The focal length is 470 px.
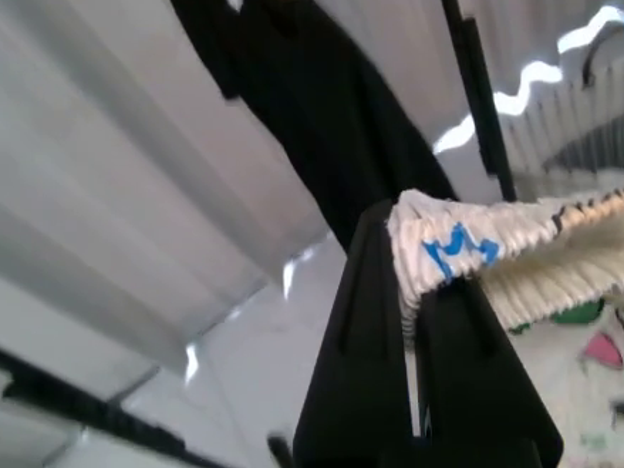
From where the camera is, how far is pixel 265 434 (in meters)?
1.211

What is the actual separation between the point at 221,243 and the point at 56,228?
0.425 metres

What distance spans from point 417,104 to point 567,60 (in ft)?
2.062

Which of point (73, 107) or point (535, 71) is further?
point (535, 71)

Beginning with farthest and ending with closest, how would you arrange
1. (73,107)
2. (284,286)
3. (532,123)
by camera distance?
(284,286) > (73,107) > (532,123)

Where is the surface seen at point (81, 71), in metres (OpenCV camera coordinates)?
(-0.479, -0.341, 1.010)

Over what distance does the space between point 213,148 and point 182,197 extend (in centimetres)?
15.5

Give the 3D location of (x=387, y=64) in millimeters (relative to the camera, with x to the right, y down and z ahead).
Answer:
(226, -502, 1348)

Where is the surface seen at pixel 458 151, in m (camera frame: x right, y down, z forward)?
(0.504, -0.282, 1.538)

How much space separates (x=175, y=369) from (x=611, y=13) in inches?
77.72

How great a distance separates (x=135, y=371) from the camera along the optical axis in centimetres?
148.8

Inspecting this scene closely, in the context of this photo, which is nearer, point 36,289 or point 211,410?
point 36,289

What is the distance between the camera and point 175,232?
52.39 inches

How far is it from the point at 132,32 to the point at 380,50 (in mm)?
657

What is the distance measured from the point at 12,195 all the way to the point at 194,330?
654mm

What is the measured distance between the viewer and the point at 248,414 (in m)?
1.273

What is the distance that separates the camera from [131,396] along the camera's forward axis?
1492mm

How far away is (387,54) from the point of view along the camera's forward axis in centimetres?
133.2

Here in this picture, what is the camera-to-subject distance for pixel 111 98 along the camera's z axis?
1.069 metres

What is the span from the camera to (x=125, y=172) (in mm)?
1170

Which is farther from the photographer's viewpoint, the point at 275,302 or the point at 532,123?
the point at 275,302

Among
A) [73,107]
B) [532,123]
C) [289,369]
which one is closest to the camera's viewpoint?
[532,123]

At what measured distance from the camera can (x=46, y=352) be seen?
132.7cm
